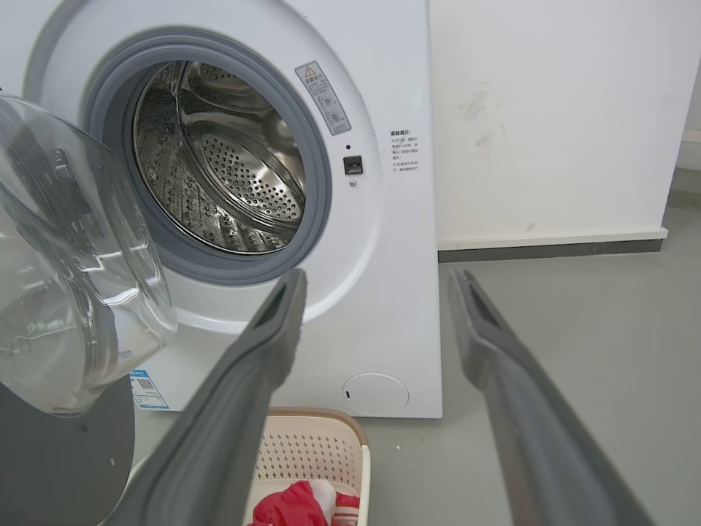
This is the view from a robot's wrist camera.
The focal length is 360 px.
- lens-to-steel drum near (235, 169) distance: 87 centimeters
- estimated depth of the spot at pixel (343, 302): 53 centimeters
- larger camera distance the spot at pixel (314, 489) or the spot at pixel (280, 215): the spot at pixel (280, 215)
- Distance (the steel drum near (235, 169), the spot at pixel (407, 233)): 57 centimeters
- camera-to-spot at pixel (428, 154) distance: 40 centimeters
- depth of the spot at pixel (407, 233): 46 centimeters
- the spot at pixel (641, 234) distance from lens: 98 centimeters
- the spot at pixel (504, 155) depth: 95 centimeters
